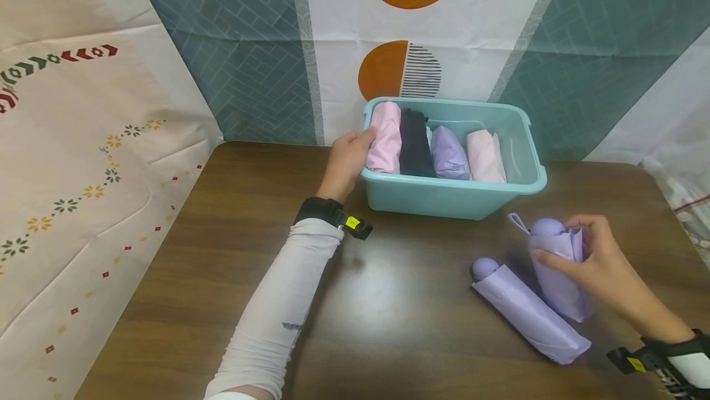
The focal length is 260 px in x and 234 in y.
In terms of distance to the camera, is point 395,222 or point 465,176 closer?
point 465,176

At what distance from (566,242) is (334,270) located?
356mm

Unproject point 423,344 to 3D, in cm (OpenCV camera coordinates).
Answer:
(10.0, 24.5, 40.3)

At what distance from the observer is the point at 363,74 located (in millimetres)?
488

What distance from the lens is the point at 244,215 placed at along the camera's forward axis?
1.774 feet

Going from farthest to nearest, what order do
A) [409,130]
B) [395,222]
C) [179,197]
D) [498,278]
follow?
[179,197] → [395,222] → [409,130] → [498,278]

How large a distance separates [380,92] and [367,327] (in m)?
0.468

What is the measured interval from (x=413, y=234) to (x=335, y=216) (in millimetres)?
217

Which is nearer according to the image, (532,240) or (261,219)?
(532,240)

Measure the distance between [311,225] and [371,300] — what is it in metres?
0.206

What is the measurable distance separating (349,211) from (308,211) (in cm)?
19.7

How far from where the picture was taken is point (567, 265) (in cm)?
34.9

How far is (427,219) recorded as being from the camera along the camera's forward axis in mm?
525

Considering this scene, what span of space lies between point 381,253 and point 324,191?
203 mm

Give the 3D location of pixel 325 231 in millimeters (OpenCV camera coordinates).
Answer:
(-42, 44, 333)

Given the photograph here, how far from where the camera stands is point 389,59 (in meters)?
0.459

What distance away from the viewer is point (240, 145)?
63.9 centimetres

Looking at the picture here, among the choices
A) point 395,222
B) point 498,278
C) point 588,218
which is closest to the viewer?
point 588,218

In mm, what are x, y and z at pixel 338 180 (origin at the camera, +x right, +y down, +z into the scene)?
(-28, -30, 355)

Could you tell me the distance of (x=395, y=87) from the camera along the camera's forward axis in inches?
19.69

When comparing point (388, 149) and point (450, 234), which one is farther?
point (450, 234)

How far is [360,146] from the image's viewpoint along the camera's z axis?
1.282ft

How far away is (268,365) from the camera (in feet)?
0.914
